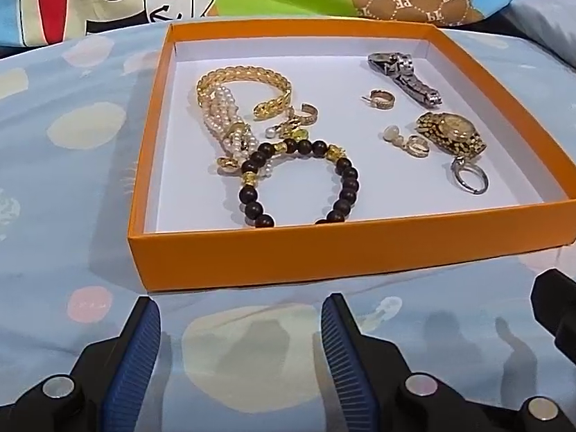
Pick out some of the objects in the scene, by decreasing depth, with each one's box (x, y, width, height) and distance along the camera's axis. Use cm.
1. silver hair clip: [368, 52, 74, 57], 27.5 cm
2. gold ring: [362, 89, 33, 21], 26.4 cm
3. gold bracelet: [196, 66, 97, 55], 24.6 cm
4. gold earring: [382, 126, 48, 32], 22.4 cm
5. pearl bracelet: [198, 84, 59, 88], 21.3 cm
6. black bead bracelet: [238, 137, 121, 91], 18.0 cm

